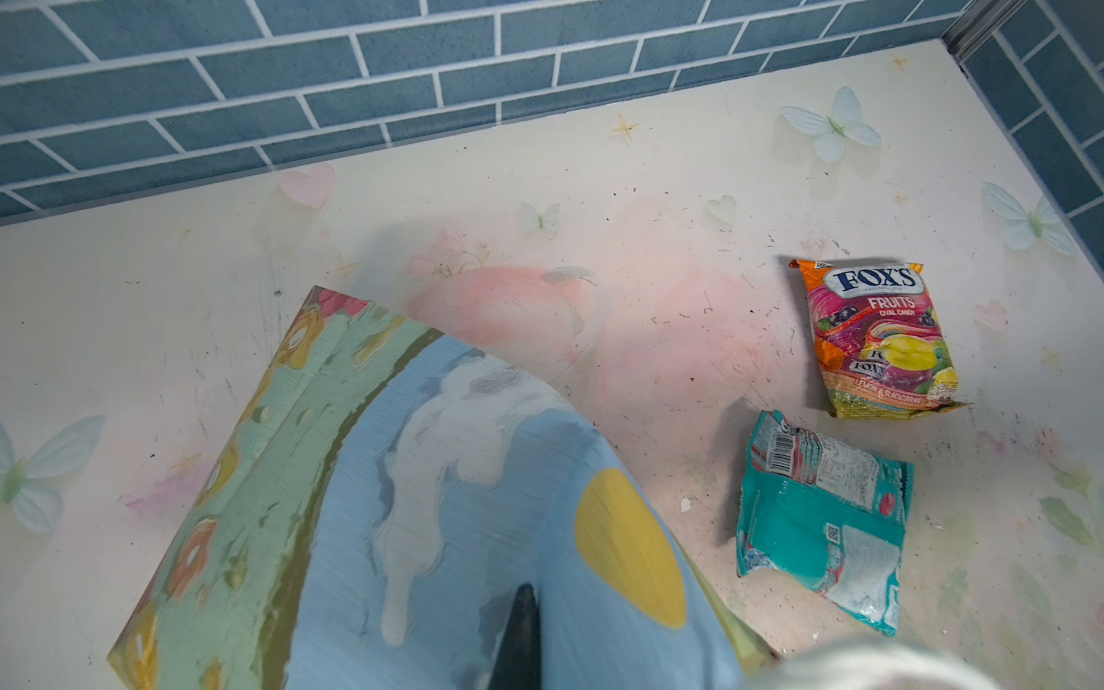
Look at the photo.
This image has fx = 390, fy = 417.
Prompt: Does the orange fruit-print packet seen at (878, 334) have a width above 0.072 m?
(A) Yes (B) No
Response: (A) Yes

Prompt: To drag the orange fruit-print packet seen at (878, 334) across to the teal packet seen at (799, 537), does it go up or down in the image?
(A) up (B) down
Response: (B) down

